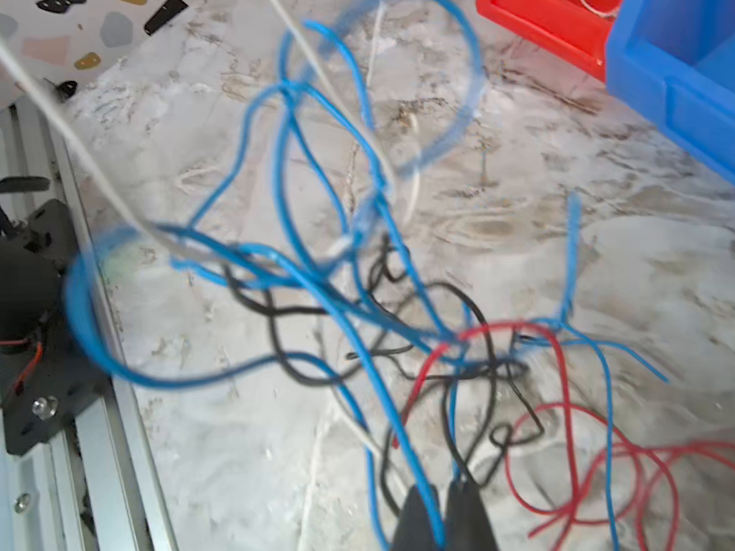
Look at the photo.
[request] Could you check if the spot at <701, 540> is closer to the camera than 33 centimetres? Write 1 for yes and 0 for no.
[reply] 1
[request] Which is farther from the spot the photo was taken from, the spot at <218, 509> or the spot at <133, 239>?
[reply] spot at <133, 239>
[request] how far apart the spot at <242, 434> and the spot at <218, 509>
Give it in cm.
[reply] 3.6
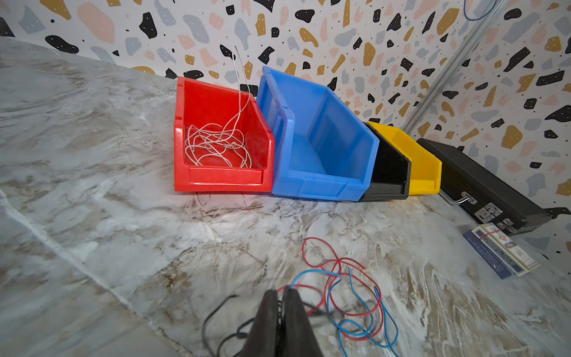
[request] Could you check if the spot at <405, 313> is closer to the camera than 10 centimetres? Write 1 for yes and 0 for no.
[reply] 0
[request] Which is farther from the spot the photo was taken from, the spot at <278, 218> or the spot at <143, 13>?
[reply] spot at <143, 13>
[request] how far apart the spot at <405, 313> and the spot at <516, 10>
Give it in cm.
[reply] 87.2
